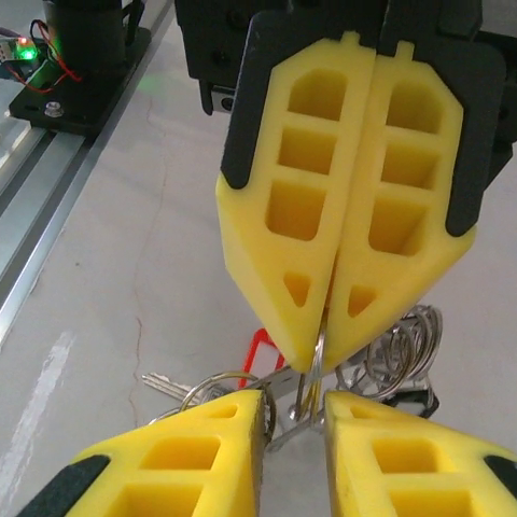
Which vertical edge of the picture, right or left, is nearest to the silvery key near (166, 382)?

Left

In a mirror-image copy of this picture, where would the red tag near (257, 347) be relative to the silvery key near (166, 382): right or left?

Left

